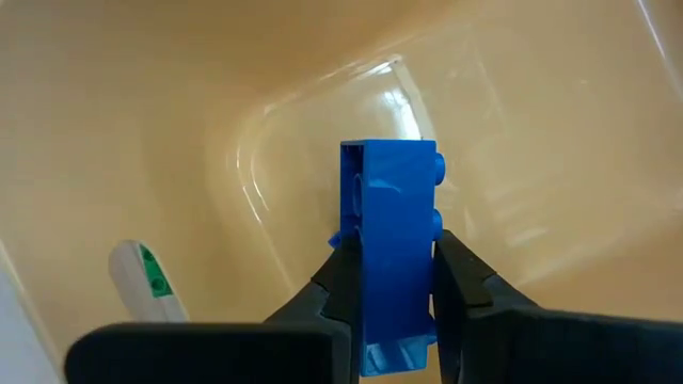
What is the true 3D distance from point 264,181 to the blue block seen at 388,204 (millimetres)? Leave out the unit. 121
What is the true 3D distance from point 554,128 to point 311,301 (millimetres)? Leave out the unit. 177
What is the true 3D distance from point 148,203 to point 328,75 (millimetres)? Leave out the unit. 128
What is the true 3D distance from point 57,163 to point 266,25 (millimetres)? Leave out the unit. 162
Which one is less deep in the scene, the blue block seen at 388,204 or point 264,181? blue block seen at 388,204
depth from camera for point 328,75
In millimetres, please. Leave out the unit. 185
